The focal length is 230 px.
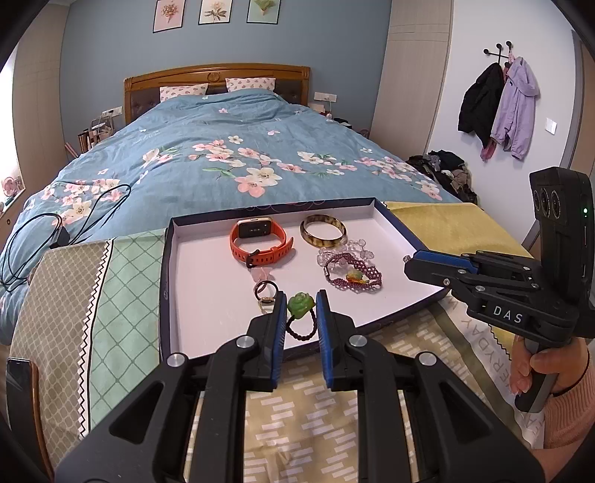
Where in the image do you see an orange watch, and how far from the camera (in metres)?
(260, 242), 0.277 metres

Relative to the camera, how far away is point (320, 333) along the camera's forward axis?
0.088 m

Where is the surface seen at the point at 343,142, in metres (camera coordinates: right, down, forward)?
(0.215, -0.478, 1.040)

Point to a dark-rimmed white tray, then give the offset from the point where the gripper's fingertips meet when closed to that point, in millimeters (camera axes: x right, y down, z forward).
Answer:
[208,297], offset (-89, 22, 76)

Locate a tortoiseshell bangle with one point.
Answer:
(322, 230)

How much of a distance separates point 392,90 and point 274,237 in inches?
98.18

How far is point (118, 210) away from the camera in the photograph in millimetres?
395

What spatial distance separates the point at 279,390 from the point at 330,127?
133.8cm

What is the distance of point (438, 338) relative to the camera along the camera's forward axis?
193 mm

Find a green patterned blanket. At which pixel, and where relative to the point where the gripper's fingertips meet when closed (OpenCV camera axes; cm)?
(112, 297), offset (-20.2, 2.8, 4.8)

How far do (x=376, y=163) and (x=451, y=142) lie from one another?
1202mm

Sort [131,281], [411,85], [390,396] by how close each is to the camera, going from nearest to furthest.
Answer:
[390,396], [131,281], [411,85]

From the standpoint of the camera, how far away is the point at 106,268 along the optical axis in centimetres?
20.5

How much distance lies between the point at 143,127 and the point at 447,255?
5.181ft

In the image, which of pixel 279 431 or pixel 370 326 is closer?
pixel 279 431

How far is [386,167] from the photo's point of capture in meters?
0.840

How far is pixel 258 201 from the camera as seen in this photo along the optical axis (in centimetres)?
47.7

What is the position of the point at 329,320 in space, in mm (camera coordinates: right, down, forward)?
(12, 34, 91)

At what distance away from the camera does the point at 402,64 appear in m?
1.653

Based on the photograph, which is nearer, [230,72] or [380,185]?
[380,185]

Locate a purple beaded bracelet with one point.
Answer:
[353, 275]

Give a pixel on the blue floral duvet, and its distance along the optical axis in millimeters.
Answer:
[242, 160], 620 millimeters

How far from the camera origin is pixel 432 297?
8.02 inches
